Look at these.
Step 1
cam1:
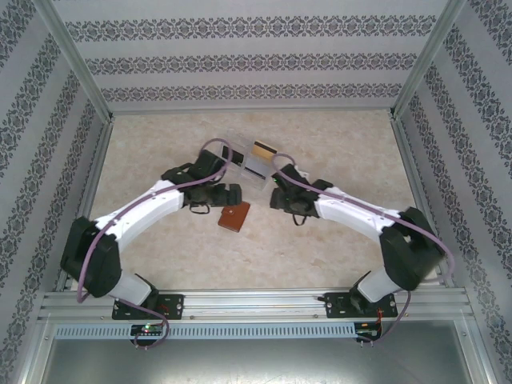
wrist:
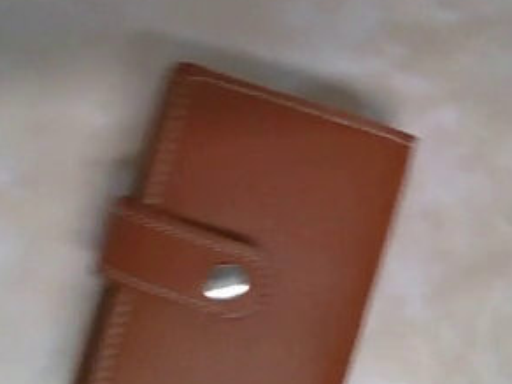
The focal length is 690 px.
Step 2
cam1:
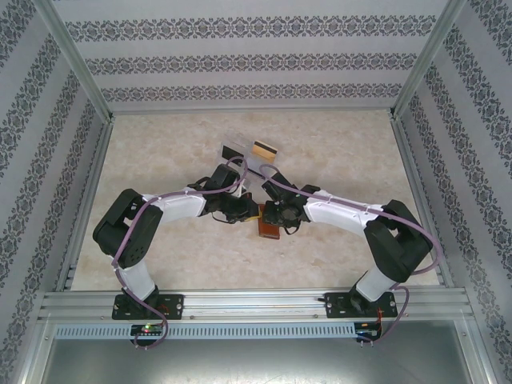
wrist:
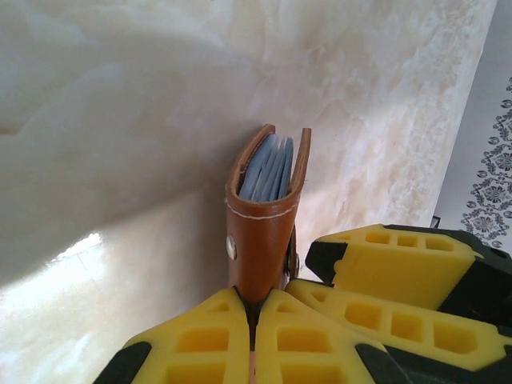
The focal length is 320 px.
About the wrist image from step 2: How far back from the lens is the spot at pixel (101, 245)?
103 millimetres
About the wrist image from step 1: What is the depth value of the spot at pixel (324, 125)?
190 millimetres
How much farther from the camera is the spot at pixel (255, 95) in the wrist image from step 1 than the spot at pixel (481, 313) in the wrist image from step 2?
64 millimetres
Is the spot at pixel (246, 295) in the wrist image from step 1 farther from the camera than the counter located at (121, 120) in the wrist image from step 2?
Yes
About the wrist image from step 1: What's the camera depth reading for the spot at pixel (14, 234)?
188 millimetres
